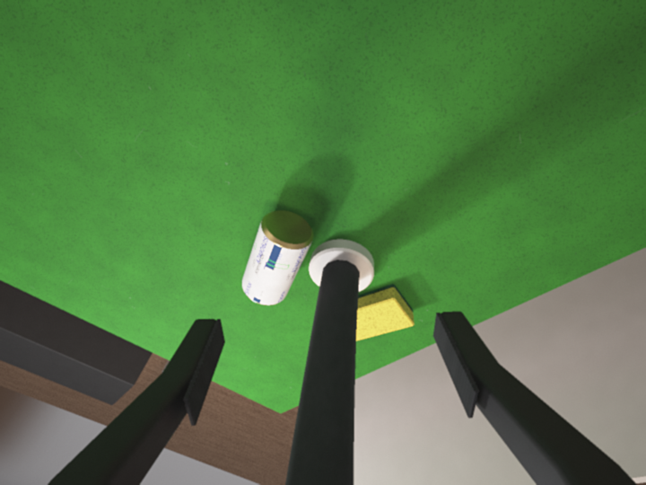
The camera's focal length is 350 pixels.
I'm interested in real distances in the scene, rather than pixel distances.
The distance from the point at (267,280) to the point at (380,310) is 173 millimeters.
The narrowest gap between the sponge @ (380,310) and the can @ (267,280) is 84 millimeters.
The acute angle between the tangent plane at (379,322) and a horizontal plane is 0 deg.
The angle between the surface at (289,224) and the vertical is 0 deg.
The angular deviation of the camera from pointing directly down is 41 deg.
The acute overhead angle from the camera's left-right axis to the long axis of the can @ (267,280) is 69 deg.
